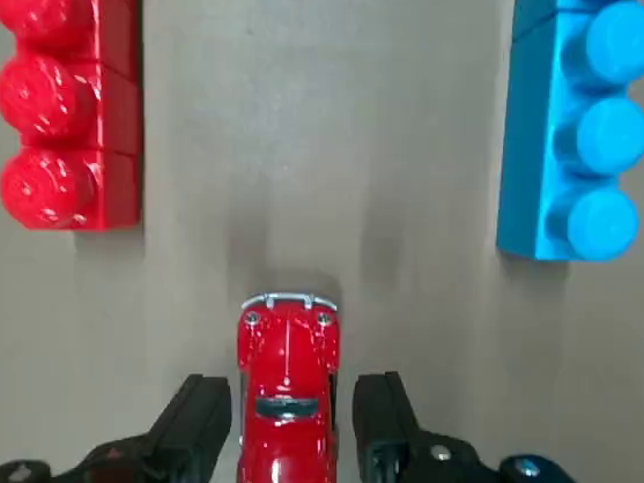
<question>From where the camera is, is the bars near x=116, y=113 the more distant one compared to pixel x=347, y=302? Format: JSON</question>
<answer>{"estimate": false}</answer>
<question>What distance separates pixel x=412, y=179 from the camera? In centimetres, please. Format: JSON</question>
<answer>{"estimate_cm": 21.2}</answer>
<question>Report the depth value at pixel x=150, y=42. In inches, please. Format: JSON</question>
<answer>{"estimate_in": 7.9}</answer>
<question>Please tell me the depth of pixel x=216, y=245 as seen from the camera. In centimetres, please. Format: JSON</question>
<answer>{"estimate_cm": 21.1}</answer>
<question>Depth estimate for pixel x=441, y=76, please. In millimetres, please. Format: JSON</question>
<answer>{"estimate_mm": 208}</answer>
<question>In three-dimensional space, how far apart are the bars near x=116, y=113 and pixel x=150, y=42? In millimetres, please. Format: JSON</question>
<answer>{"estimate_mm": 44}</answer>
